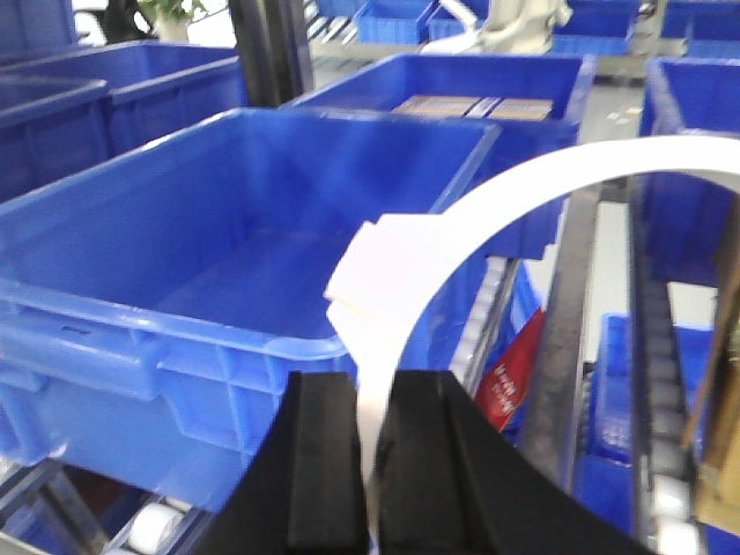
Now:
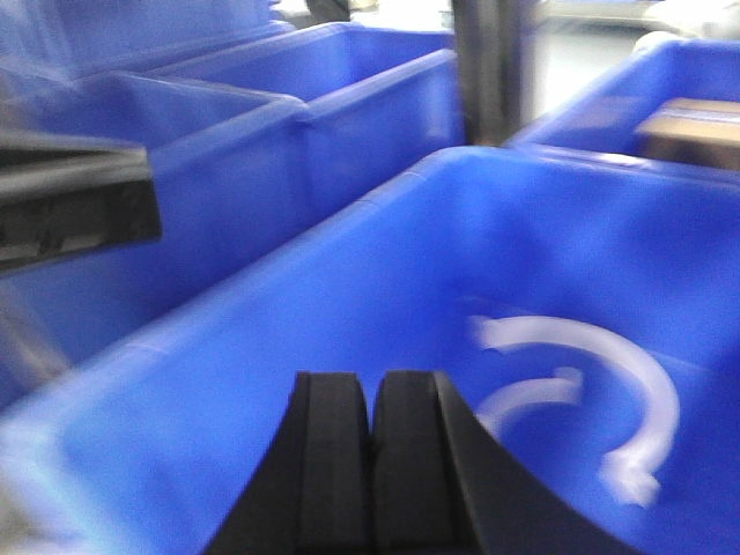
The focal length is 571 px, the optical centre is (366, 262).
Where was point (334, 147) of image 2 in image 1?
[140, 126]
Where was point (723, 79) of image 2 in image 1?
[443, 80]
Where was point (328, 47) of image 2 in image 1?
[133, 57]
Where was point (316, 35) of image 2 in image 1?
[120, 47]
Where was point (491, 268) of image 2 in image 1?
[276, 204]
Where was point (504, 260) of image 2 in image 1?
[284, 195]
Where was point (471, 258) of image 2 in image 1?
[259, 197]
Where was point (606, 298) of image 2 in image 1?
[355, 212]
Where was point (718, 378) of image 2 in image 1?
hidden
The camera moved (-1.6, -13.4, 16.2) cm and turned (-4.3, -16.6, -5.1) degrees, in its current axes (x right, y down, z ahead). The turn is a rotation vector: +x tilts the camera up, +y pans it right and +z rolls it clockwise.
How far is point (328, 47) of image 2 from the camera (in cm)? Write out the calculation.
In image 1: (133, 57)
Lens distortion: small
Corrected for the turn = (133, 57) rotated by (4.3, 16.6, 5.1) degrees = (326, 11)
Shift in y = 11 - 47 = -36 px
Pixels from centre = 11 - 262 = -251 px
Depth = (focal length * move down - pixels from centre * move ahead) / shift = (571 * (-13.4) - (-251) * 16.2) / (-36) = (-7651.4 - (-4066.2)) / (-36) = -3585.2 / (-36) = 99.6 cm
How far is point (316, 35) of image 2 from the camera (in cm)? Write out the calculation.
In image 1: (120, 47)
Lens distortion: small
Corrected for the turn = (120, 47) rotated by (4.3, 16.6, 5.1) degrees = (315, 1)
Shift in y = 1 - 35 = -34 px
Pixels from centre = 1 - 262 = -261 px
Depth = (focal length * move down - pixels from centre * move ahead) / shift = (571 * (-13.4) - (-261) * 16.2) / (-34) = (-7651.4 - (-4228.2)) / (-34) = -3423.2 / (-34) = 100.7 cm
